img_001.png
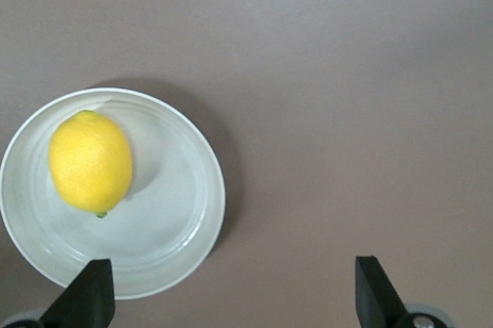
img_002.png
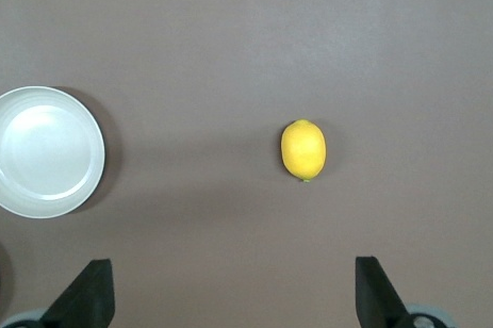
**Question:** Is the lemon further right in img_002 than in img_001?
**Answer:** yes

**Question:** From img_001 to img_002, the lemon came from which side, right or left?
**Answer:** left

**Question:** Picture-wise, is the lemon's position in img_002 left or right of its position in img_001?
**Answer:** right

